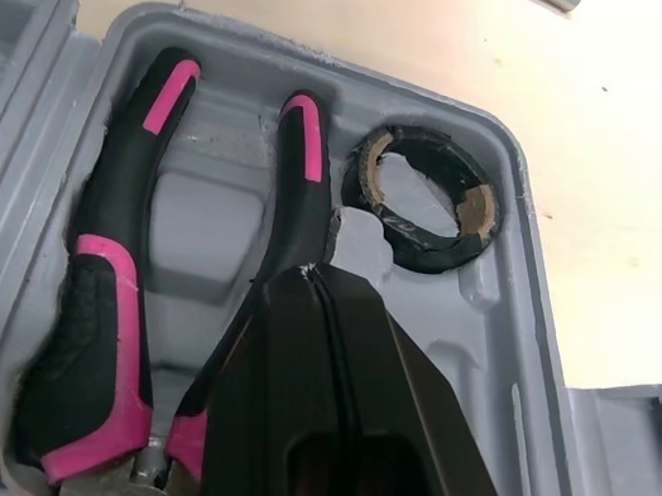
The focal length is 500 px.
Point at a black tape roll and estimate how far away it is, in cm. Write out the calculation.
Pixel: (422, 251)
Opposite edges: (370, 135), (473, 256)
Size in pixels = sqrt((473 - 370)^2 + (256 - 135)^2) = 159 px
True size ≈ 4.3 cm
Depth = focal length * true size / size in pixels = 500 * 4.3 / 159 = 13.5 cm
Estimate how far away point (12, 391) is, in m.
0.086
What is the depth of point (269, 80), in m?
0.139
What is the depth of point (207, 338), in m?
0.110
